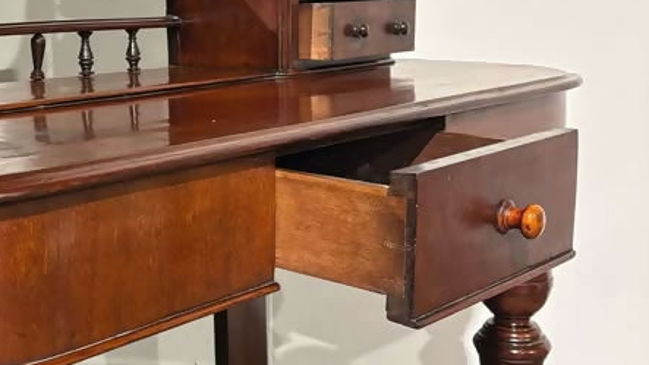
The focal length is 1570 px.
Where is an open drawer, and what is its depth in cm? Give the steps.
Position in the image: (429, 217)
Opposite edges: (277, 229), (573, 205)
Apparent span = √((573 − 277)² + (229 − 205)²) = 297 px
Physical span ≈ 32.5 cm
Depth = focal length × physical span ÷ apparent span = 1570 × 32.5 ÷ 297 = 171.8 cm
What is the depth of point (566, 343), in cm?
300.2
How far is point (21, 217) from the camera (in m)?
1.46
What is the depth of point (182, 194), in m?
1.59
